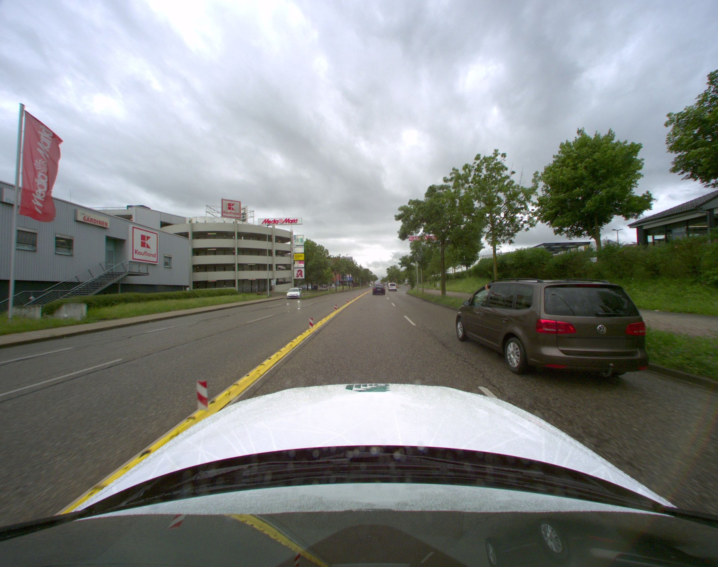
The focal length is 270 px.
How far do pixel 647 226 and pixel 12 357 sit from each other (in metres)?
39.0

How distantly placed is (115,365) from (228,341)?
2.47m

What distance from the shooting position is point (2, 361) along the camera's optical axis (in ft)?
22.1

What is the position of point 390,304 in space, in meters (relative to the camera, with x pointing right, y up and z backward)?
(1.99, -1.65, -19.97)

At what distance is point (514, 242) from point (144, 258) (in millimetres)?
38069

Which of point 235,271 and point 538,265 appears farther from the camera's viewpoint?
point 235,271

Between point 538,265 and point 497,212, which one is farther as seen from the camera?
point 538,265

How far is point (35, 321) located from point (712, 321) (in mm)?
25579

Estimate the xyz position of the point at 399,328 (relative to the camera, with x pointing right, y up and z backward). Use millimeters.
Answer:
(1202, -1568, -9185)

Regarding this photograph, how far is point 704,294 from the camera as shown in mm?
11017

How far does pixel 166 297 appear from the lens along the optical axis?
24.1 meters

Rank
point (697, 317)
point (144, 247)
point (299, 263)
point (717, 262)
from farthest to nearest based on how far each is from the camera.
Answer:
1. point (299, 263)
2. point (144, 247)
3. point (717, 262)
4. point (697, 317)

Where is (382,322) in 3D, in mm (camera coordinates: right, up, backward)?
(715, -1571, -10577)

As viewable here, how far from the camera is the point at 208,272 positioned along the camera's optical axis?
4694 centimetres

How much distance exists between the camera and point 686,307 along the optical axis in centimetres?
993

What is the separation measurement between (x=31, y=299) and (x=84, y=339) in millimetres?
18703

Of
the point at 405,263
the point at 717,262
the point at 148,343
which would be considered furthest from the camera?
the point at 405,263

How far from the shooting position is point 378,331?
28.0 ft

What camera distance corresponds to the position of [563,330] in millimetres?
3573

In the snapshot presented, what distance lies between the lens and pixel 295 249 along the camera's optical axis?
60.8 m

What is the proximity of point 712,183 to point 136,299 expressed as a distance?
3661 centimetres

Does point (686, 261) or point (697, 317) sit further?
point (686, 261)

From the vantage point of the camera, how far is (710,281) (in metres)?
11.4
